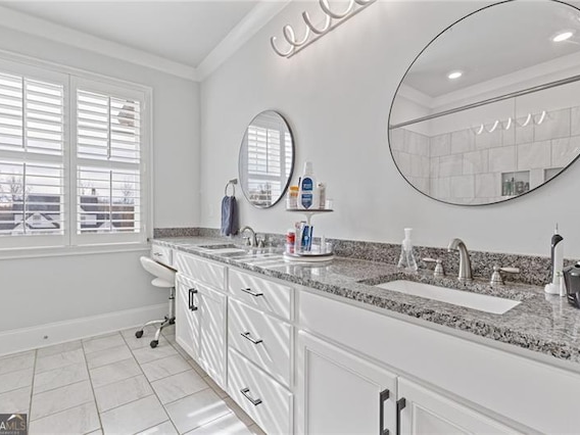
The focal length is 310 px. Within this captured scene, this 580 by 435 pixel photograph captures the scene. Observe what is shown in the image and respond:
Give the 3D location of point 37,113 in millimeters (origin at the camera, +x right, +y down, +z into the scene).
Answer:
(-2114, -867, 2590)

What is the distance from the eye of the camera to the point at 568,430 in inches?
24.0

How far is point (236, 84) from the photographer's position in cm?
286

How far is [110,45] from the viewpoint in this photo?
2.90 metres

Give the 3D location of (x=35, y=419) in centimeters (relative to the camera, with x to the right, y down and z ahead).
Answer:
(-139, 110, 169)

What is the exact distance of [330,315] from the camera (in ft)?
3.71

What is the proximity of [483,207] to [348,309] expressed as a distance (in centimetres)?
71

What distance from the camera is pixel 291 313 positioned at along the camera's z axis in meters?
1.29

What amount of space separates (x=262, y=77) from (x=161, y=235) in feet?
6.21

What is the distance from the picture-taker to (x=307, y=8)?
6.75ft

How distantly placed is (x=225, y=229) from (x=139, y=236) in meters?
0.99

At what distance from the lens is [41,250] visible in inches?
104

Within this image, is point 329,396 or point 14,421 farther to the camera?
point 14,421

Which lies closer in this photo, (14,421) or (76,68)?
(14,421)

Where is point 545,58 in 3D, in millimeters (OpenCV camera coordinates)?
(901, -559, 1090)

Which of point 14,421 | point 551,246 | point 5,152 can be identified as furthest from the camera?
point 5,152

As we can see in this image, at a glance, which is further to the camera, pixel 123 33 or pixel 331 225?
pixel 123 33

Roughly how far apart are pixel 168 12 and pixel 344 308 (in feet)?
8.59

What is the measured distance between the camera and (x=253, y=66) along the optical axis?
262cm

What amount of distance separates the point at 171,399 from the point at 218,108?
2563 mm

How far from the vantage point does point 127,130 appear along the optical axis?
3.03 meters

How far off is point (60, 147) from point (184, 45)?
1.45m

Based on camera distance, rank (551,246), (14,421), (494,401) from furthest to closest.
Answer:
(14,421) > (551,246) > (494,401)
